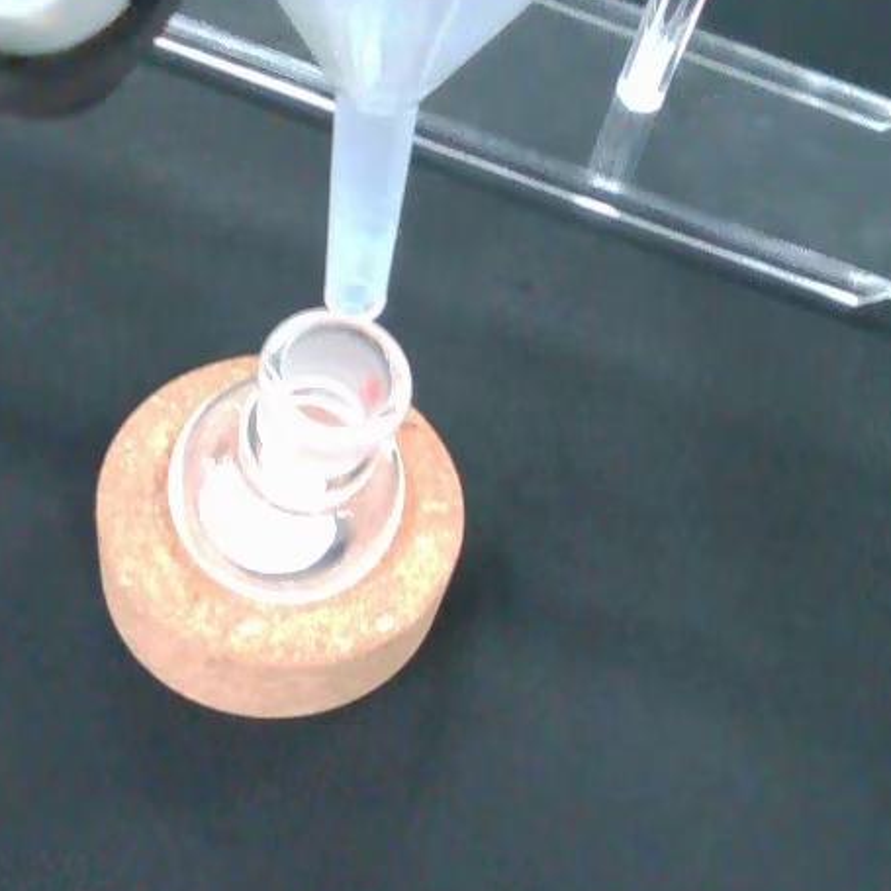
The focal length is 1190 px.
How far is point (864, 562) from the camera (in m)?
0.317
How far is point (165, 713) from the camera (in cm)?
25.4
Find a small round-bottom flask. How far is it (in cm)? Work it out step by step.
Location: (282, 470)
Endpoints: (175, 448), (400, 462)
Apparent size = √((400 - 175)² + (462 - 448)²) = 225 px
Actual size ≈ 4.7 cm
Distance = focal length × actual size / apparent size = 1190 × 4.7 / 225 = 24.9 cm
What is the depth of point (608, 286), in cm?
35.4
